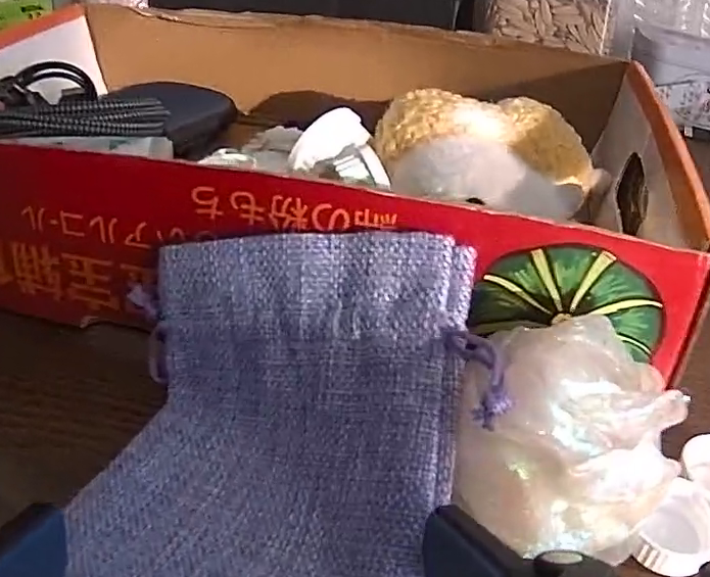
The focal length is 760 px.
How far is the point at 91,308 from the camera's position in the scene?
0.816 ft

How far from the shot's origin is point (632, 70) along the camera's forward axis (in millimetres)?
362

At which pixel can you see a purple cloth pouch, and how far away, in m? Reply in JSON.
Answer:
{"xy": [285, 450], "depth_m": 0.198}

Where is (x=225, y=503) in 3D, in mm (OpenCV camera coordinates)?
(-33, 56, 189)

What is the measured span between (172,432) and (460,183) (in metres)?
0.135

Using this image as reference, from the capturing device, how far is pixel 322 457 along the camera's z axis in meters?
0.192

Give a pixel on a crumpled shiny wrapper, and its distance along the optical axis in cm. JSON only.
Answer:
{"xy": [570, 429], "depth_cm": 15.6}

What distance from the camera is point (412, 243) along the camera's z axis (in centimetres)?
19.1

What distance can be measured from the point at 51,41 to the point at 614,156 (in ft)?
1.039

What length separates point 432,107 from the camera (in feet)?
1.019

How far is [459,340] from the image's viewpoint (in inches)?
7.00

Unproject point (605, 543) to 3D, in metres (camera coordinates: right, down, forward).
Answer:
(0.061, 0.059, 0.167)

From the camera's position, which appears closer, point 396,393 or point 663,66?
point 396,393

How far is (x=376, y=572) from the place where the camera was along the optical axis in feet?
0.547

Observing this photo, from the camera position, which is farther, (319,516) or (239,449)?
(239,449)

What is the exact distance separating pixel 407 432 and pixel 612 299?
68mm

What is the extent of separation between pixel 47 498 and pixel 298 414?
0.240ft

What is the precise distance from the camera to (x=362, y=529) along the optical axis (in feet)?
0.574

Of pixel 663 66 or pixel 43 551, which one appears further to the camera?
pixel 663 66
